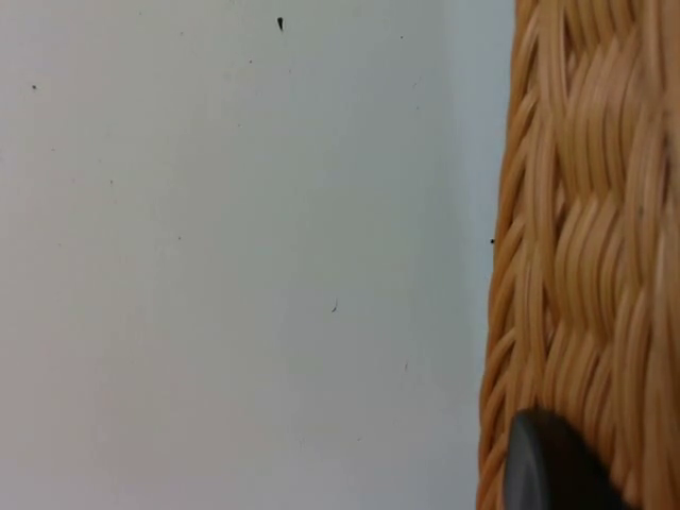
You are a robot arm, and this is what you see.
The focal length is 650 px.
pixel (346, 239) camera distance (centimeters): 29.1
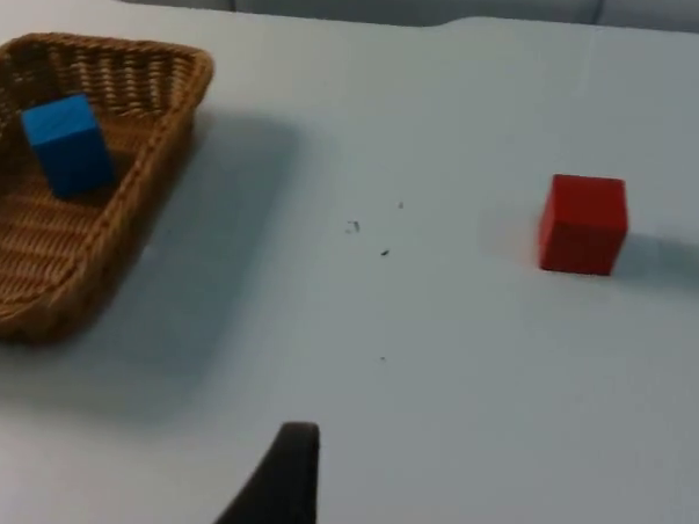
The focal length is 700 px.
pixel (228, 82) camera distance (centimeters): 70.7
